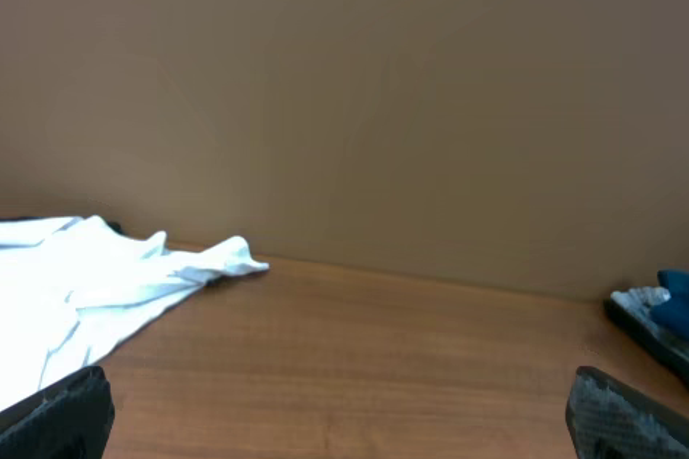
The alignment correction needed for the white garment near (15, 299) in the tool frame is 0.290 m left and 0.171 m down.
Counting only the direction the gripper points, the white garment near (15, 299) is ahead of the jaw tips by 0.269 m.
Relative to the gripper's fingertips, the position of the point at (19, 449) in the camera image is lower.
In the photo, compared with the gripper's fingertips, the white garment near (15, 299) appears higher.
